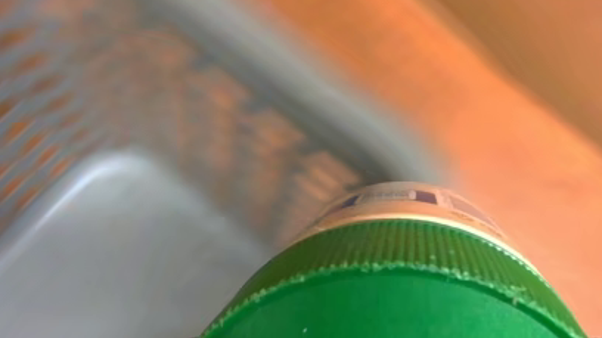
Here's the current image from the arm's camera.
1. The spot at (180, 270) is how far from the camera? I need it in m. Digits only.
0.43
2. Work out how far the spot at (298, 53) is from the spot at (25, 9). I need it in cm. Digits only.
16
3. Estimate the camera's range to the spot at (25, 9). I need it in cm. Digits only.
28
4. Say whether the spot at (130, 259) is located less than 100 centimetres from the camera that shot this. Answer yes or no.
Yes.
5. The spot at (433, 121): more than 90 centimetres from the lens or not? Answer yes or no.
No.
